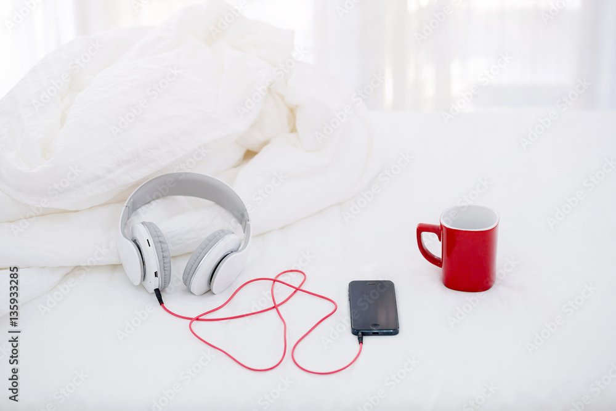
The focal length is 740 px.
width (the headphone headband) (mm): 168
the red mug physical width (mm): 108
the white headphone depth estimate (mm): 939
